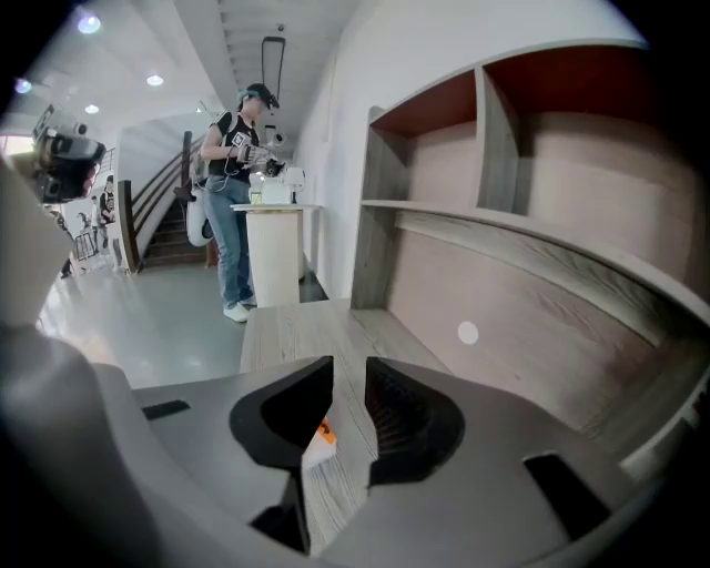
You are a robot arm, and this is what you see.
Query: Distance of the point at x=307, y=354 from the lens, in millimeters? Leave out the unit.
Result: 360
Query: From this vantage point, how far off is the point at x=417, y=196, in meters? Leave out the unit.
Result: 0.408
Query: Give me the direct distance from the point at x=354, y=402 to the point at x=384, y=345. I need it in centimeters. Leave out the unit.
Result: 17.3
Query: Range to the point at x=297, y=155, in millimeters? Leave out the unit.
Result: 2729
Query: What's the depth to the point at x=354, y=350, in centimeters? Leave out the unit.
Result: 38.8
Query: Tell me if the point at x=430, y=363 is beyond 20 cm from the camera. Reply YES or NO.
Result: YES.
